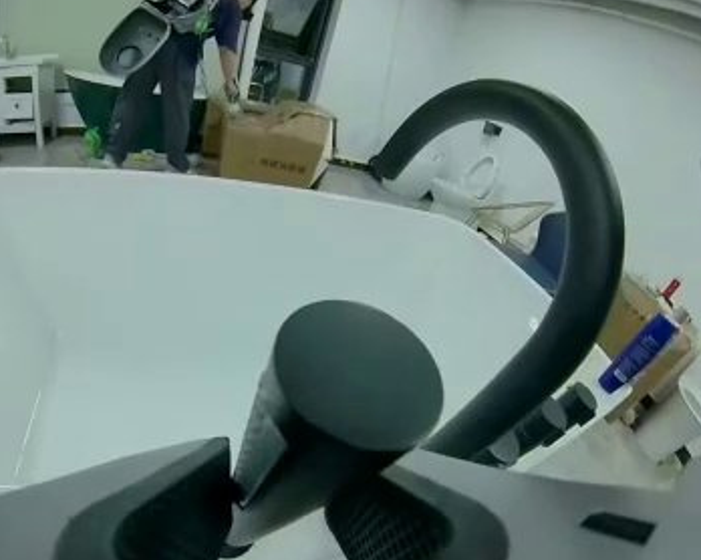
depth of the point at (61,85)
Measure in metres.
1.812 metres
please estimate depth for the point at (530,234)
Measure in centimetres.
260.7 centimetres
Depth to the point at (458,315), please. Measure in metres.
1.083 metres
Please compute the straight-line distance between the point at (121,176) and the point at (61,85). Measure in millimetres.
3049 millimetres
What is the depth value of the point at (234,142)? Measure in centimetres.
200.3 centimetres
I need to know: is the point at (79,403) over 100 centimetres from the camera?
No
